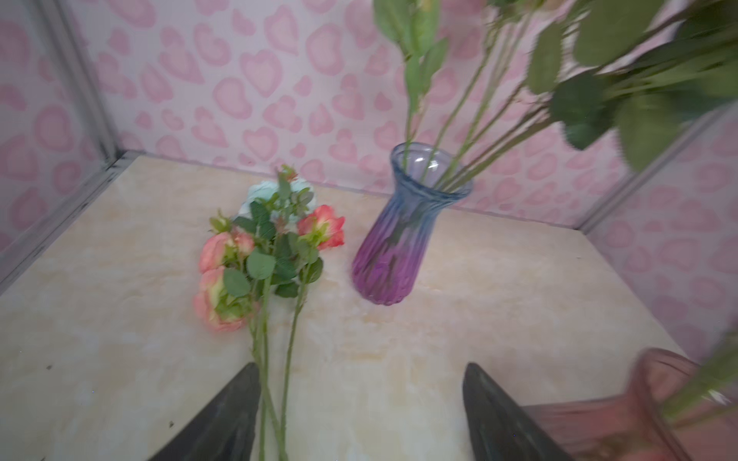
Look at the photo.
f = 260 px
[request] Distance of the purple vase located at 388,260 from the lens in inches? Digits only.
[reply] 14.2
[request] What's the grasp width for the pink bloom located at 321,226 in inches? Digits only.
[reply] 2.2
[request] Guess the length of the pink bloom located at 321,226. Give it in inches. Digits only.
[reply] 3.1
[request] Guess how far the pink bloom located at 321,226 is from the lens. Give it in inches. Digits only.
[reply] 17.8
